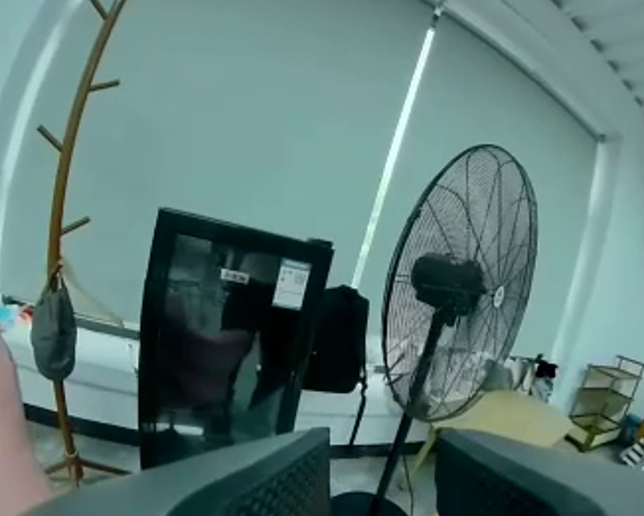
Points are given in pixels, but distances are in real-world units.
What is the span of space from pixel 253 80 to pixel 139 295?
40.95 inches

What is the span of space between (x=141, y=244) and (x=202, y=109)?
24.01 inches

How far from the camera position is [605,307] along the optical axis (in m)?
1.648

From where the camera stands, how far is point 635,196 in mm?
1617

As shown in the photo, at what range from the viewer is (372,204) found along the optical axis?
1439 millimetres

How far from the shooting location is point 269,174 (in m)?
1.309

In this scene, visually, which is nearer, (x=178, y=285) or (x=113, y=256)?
(x=178, y=285)

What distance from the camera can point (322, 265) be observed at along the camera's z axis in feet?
2.230

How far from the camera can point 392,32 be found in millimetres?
1334

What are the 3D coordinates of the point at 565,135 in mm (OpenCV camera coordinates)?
(1705, -950, 1640)

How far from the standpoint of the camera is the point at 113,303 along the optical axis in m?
1.209

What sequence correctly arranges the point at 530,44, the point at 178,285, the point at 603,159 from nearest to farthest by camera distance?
the point at 178,285 < the point at 530,44 < the point at 603,159

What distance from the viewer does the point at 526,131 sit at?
156.3cm

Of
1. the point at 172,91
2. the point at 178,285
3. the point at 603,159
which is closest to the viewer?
the point at 178,285

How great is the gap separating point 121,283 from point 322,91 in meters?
1.216

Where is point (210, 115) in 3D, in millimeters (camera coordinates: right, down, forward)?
(-483, -600, 1215)

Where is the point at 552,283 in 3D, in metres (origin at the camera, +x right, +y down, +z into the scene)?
(1.626, 0.156, 1.714)

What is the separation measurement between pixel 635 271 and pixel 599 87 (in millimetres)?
1584

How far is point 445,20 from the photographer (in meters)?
1.385

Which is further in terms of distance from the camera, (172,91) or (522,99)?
(522,99)

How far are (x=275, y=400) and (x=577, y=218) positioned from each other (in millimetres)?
2372

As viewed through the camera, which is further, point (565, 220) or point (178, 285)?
point (565, 220)

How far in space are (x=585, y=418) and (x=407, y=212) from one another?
2.480m
